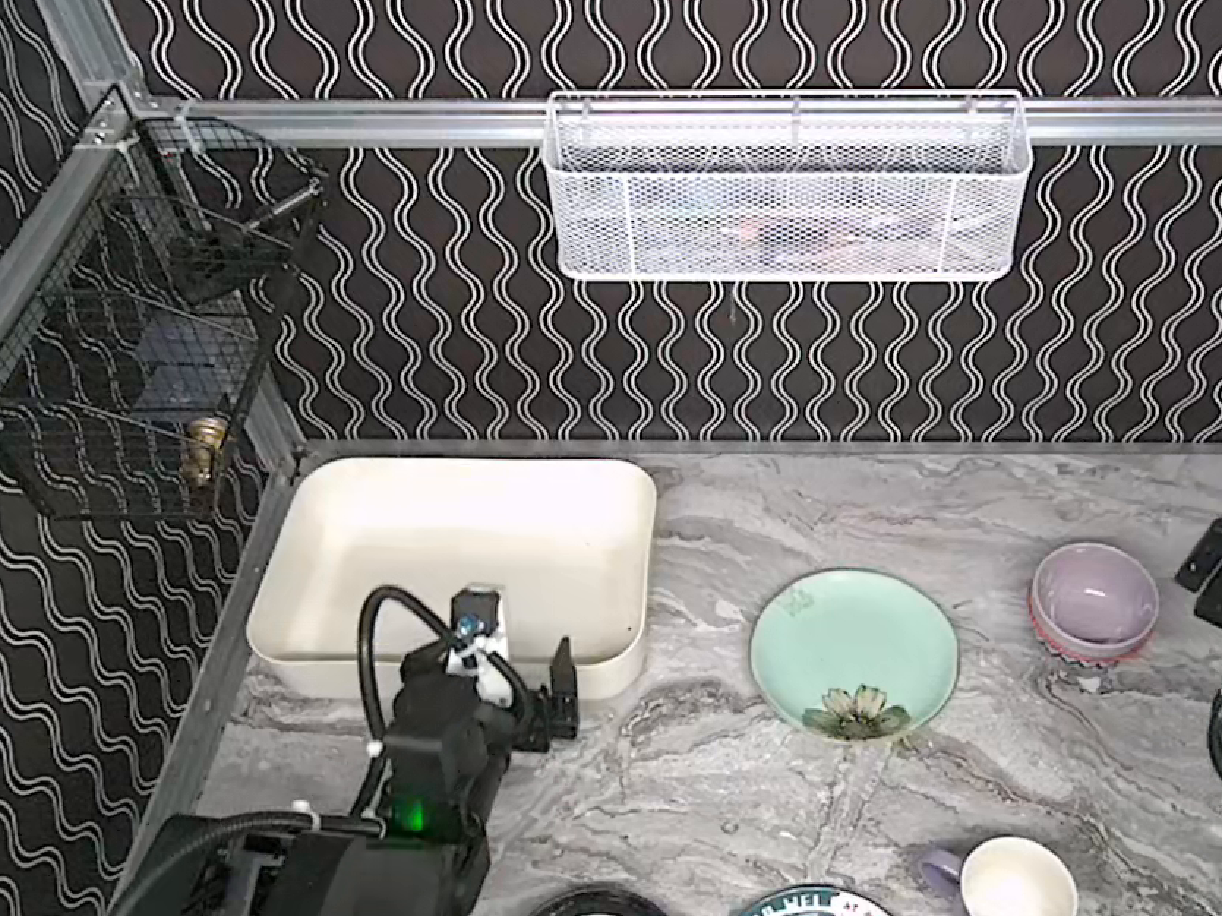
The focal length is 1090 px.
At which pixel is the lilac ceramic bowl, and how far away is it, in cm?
(1089, 602), 104.7 cm
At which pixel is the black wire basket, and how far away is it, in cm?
(117, 384), 94.9 cm
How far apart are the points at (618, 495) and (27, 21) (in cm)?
61.1
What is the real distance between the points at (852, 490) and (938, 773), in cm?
35.2
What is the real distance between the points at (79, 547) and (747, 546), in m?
0.602
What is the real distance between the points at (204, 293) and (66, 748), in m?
0.392
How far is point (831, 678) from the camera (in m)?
1.019
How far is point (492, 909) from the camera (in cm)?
90.0
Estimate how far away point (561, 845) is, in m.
0.937
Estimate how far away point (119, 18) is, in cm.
89.6
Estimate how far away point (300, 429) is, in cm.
125.0
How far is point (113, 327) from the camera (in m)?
0.954
